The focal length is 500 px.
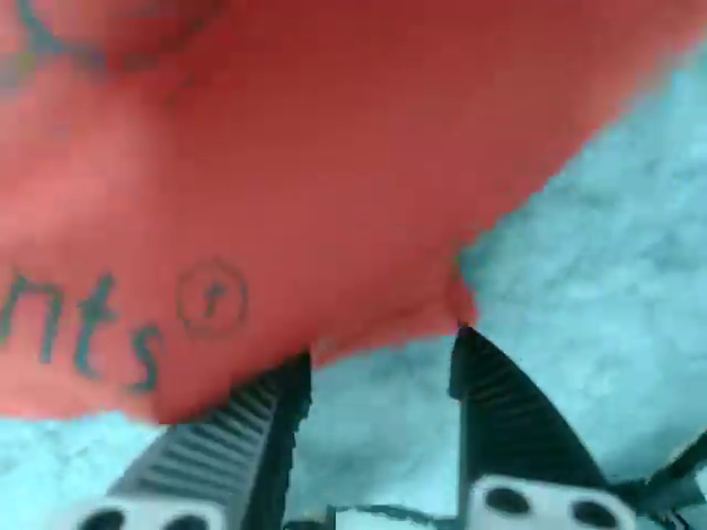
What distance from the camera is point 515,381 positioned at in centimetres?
10.6

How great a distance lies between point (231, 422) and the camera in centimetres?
9.6

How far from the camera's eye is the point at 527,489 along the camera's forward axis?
74 mm

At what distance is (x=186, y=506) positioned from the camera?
2.89 inches

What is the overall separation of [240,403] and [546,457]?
2.27 inches

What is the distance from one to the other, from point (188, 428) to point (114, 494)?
0.69 inches

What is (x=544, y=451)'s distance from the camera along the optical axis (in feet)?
0.282

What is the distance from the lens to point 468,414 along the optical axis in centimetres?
9.7

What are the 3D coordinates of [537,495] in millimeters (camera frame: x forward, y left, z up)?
(73, -28, -34)

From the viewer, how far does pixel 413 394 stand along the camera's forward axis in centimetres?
17.3

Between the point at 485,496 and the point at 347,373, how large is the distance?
93mm

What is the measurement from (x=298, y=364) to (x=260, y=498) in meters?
0.038

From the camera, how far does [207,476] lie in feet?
0.271

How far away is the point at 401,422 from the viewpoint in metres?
0.189

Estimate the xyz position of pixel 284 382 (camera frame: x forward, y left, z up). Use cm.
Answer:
(10.8, 1.3, -2.6)

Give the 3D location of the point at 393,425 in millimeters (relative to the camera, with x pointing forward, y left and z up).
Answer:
(192, -19, -62)
